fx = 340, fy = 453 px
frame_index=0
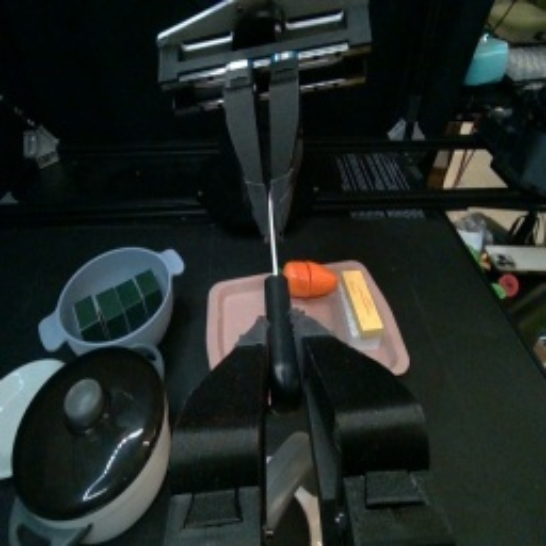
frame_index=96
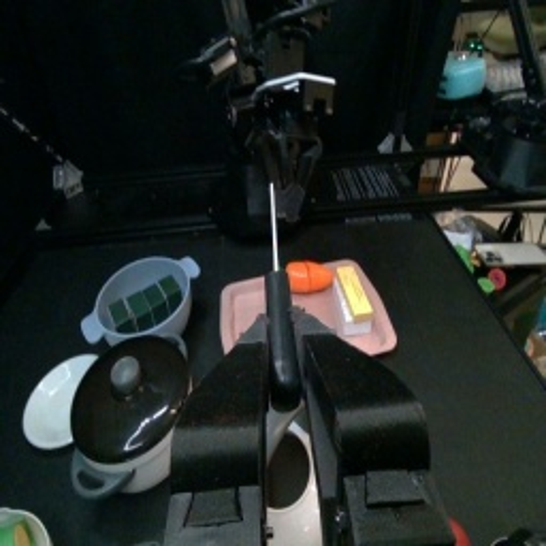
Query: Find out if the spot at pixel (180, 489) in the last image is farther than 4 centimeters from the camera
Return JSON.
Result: {"answer": true}
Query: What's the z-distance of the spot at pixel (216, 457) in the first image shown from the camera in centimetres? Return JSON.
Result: {"answer_cm": 7.1}
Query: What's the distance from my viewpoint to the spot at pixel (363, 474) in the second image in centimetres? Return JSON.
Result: {"answer_cm": 7.1}
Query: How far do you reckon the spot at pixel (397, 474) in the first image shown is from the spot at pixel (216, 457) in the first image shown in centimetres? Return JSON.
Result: {"answer_cm": 3.9}
